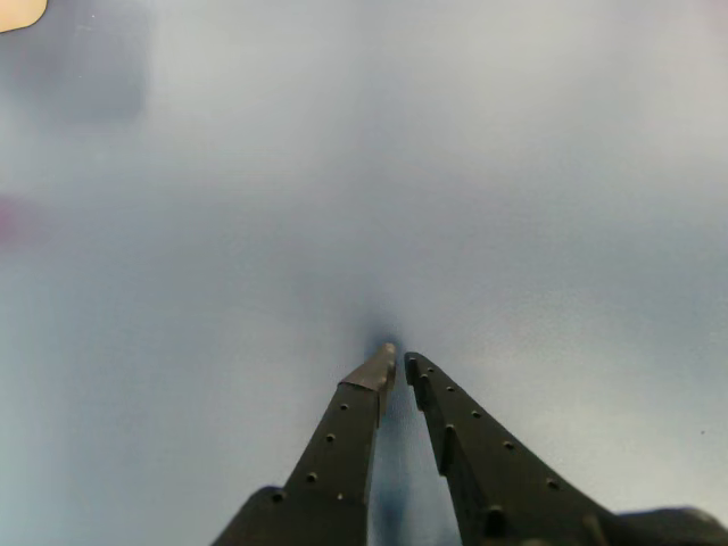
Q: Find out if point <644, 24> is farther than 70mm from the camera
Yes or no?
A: Yes.
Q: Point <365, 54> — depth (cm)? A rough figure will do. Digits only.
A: 16
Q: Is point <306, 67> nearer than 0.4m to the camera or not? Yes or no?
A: Yes.
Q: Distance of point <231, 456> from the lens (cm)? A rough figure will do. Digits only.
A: 14
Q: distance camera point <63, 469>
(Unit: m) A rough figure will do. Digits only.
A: 0.14
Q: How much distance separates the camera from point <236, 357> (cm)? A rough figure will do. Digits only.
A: 15
